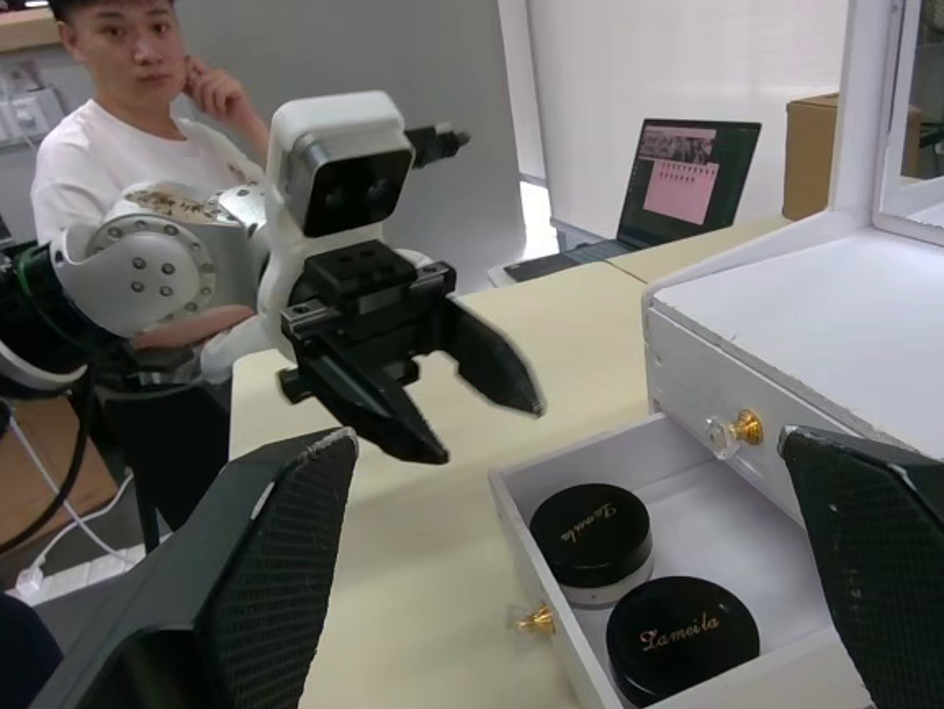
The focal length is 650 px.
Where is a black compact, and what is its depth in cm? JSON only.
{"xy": [683, 631], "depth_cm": 22.9}
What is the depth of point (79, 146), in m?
0.91
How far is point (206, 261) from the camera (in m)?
0.29
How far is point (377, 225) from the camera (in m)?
0.28
